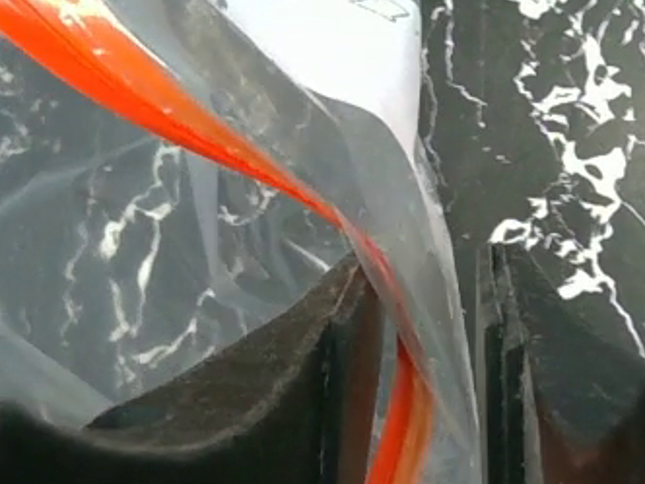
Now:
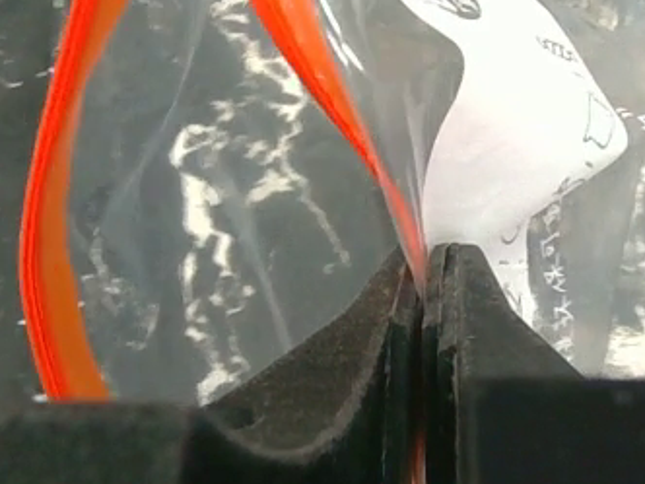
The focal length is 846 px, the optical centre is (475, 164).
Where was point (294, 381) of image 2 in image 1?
on the gripper
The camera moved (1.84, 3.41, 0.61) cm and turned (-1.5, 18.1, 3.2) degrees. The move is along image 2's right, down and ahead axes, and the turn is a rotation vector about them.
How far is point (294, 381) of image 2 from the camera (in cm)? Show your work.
Same point in image 1: it moves with the camera, so can't triangulate
Estimated depth ~ 8.6 cm
